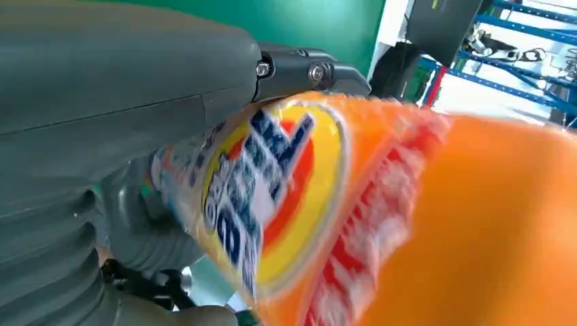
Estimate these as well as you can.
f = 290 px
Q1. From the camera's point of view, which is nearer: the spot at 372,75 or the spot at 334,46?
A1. the spot at 334,46

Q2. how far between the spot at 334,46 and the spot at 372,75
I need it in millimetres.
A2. 364mm

